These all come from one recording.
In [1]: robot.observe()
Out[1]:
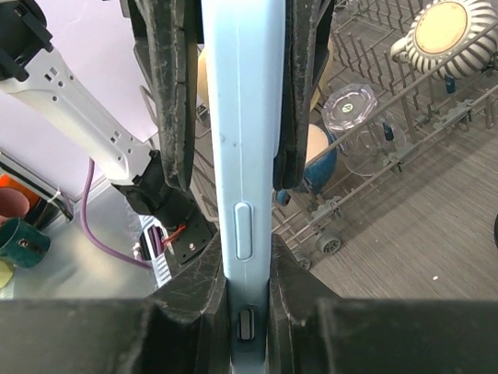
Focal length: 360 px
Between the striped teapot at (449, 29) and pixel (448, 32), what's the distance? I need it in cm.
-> 0.3 centimeters
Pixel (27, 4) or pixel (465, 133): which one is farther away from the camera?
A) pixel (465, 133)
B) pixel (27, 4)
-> A
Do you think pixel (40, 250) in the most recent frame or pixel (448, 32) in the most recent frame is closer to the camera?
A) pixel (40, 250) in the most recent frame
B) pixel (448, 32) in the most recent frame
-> B
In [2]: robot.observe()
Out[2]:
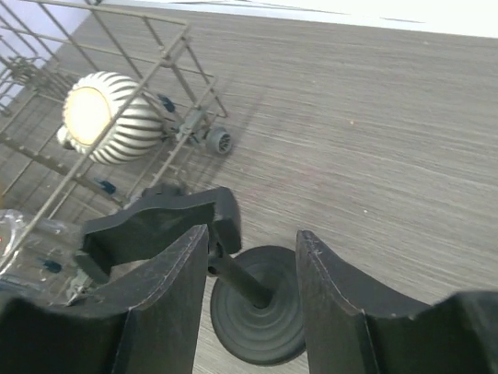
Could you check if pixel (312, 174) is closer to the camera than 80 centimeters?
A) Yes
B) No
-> A
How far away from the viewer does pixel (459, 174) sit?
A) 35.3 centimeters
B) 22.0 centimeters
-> A
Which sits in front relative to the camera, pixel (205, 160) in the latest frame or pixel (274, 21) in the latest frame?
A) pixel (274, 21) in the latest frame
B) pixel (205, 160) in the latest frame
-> B
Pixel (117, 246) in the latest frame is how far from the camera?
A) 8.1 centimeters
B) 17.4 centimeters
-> B
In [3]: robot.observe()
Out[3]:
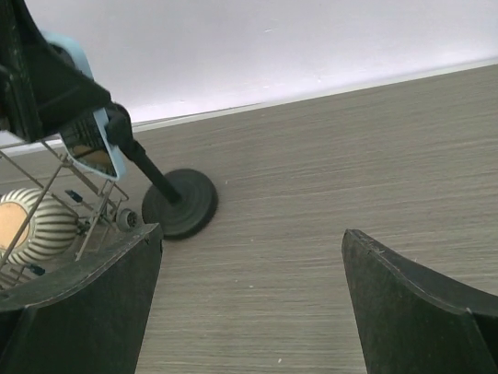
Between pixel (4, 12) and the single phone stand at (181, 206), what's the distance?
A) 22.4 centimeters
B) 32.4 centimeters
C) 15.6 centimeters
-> B
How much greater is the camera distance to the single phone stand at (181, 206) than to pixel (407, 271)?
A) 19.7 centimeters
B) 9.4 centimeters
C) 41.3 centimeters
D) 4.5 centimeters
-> C
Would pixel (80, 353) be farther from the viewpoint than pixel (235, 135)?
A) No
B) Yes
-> A
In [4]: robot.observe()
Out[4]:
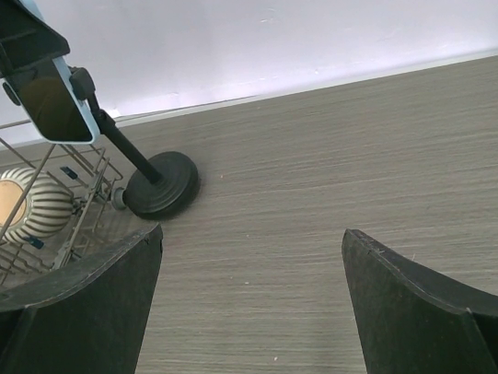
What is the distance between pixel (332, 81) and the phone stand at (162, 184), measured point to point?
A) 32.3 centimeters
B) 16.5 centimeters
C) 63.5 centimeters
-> A
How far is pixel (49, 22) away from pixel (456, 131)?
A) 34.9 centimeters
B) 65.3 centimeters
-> B
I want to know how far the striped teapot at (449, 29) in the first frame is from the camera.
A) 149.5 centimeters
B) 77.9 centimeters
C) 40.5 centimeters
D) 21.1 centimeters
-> C
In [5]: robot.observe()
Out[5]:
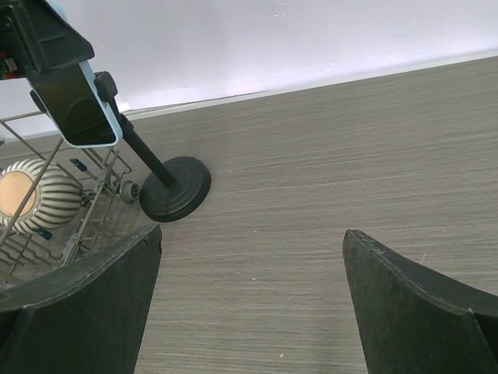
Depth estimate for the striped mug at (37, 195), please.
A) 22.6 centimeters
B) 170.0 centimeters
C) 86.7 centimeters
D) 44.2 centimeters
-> D
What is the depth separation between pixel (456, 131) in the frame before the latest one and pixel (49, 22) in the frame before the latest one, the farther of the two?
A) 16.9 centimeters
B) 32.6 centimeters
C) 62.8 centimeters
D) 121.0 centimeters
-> A
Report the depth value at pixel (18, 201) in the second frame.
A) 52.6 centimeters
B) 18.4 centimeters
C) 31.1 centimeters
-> A
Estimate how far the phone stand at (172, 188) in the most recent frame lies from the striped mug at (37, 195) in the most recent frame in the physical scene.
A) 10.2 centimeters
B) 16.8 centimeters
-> B
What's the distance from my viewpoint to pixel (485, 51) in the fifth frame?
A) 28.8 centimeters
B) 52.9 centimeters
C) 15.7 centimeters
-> B
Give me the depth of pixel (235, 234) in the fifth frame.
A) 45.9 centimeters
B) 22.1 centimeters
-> A
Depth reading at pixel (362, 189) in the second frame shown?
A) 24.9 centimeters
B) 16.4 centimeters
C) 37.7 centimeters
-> C
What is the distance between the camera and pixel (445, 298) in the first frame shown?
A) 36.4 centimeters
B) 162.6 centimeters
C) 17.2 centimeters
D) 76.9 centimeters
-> A
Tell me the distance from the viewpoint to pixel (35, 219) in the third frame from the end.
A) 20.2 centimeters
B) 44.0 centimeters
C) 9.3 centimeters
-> B
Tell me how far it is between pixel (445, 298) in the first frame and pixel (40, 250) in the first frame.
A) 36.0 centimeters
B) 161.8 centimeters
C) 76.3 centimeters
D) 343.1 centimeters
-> C
